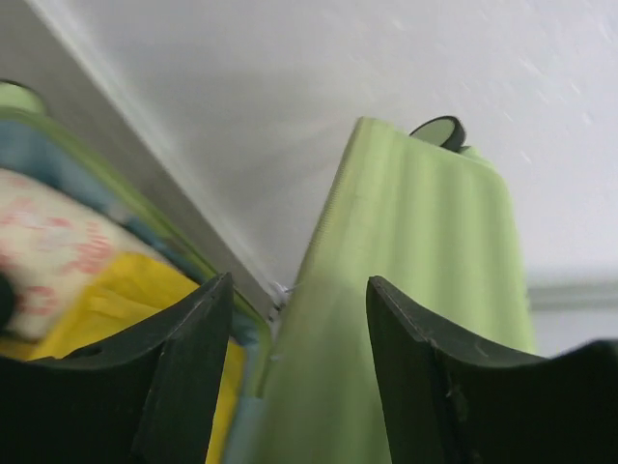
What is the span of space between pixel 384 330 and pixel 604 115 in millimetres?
409

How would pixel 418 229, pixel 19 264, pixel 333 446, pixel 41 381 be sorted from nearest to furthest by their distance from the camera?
pixel 41 381 → pixel 333 446 → pixel 418 229 → pixel 19 264

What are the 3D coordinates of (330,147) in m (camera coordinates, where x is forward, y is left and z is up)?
(0.499, -0.035, 0.117)

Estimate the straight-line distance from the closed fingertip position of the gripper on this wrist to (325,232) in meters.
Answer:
0.044

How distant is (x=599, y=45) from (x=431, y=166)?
0.243 m

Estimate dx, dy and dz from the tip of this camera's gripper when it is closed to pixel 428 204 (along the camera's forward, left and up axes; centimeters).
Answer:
(7.4, -7.5, 3.7)

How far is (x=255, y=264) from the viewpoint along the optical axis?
2.347 ft

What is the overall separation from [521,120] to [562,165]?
0.250 feet

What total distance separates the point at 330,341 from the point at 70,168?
13.13 inches

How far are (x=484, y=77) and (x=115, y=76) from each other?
46.7 cm

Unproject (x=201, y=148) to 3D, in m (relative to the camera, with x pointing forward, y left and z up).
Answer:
(0.564, 0.153, 0.131)

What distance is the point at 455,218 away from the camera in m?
0.222

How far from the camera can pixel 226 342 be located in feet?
0.451

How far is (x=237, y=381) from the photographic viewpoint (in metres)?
0.494

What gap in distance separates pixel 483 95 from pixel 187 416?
1.382 feet

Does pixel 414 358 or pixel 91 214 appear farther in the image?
pixel 91 214

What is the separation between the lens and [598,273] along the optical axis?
0.508 metres

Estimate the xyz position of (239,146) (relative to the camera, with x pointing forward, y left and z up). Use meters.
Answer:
(0.541, 0.091, 0.128)

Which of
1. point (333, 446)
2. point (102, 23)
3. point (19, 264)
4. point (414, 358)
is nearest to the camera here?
point (414, 358)

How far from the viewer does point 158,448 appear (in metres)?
0.077

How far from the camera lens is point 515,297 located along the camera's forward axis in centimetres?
19.7

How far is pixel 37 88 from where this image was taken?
0.436 metres

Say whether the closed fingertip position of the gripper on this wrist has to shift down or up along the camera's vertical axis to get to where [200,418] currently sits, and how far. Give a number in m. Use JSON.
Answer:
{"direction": "down", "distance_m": 0.032}

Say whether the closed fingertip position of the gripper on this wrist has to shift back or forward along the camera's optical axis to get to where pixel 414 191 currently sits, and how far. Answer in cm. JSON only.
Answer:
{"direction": "forward", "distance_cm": 7.6}

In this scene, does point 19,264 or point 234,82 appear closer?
point 19,264

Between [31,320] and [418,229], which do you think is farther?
[31,320]

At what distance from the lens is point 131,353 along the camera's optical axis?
0.239 feet
